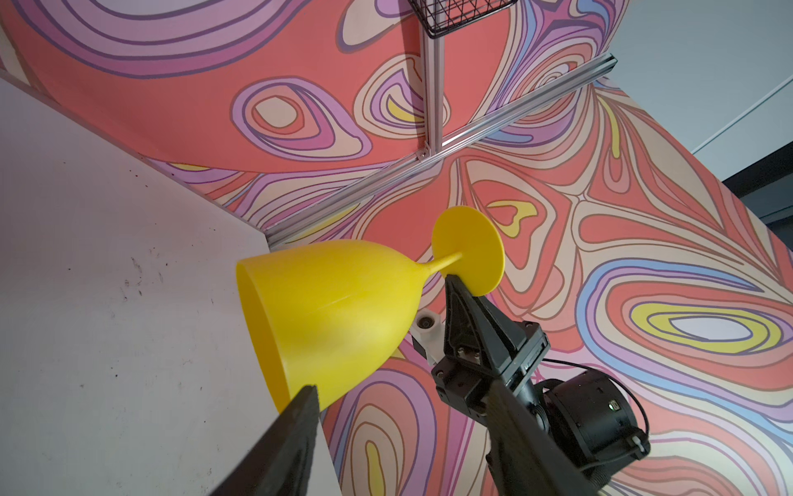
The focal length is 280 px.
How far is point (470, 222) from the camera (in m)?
0.225
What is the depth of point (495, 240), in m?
0.212
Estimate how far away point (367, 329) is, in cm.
13.5
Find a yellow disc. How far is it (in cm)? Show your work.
Location: (464, 231)
Edges: (434, 225), (503, 271)
Apparent size = √((503 - 434)² + (271 - 225)²) = 83 px
Real size ≈ 7.1 cm
Depth = focal length · real size / apparent size = 280 · 7.1 / 83 = 24.0 cm
